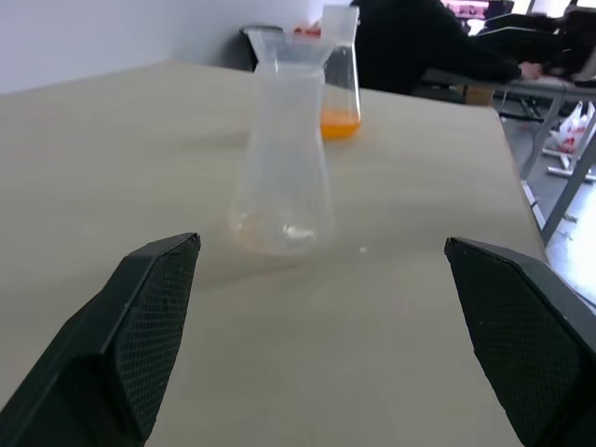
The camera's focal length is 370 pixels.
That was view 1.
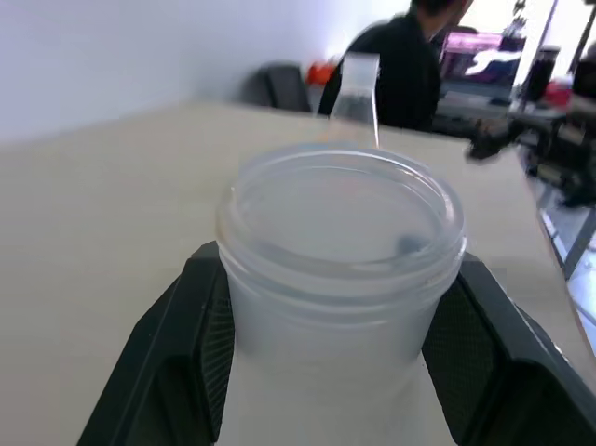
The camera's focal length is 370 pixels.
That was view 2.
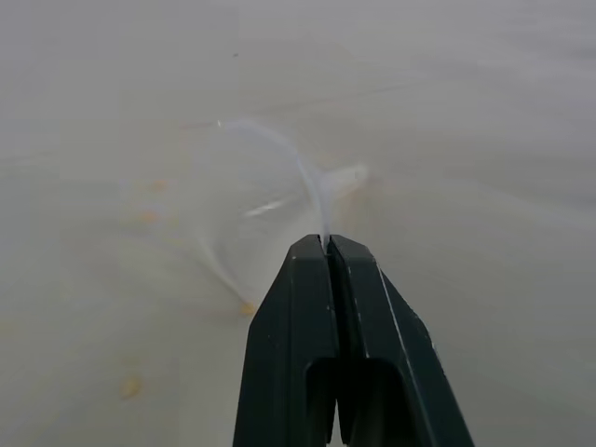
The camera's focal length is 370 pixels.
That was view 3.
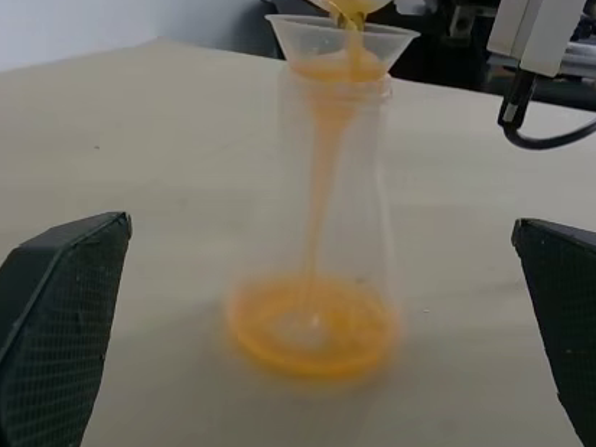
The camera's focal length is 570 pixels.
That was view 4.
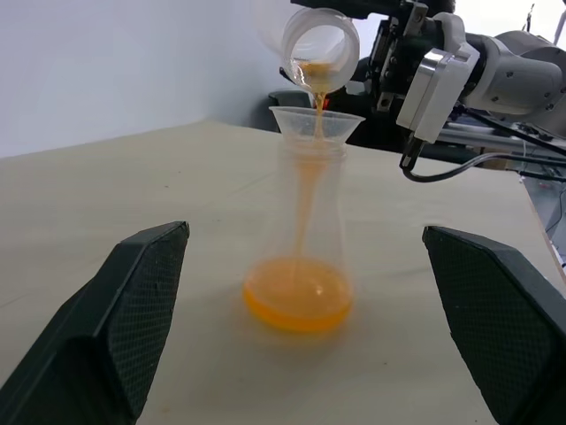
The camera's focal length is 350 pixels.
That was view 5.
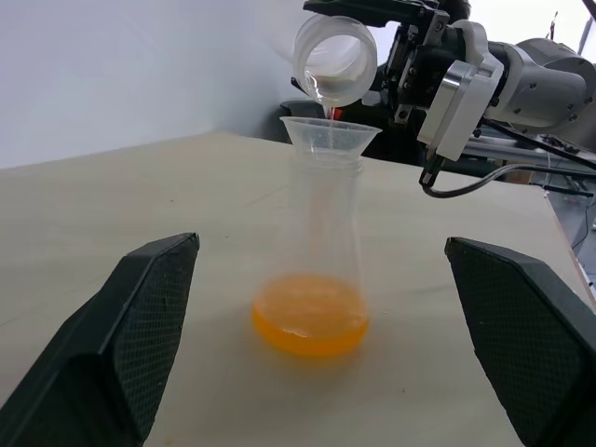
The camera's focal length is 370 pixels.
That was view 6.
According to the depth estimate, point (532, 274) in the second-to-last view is 68 millimeters from the camera.
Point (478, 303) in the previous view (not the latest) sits 76 millimeters from the camera.
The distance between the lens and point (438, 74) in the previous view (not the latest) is 197 millimeters.
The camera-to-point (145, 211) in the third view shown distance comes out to 174 millimeters.
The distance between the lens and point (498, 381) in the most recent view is 77 millimeters.
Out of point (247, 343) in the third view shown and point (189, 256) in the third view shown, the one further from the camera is point (189, 256) in the third view shown.
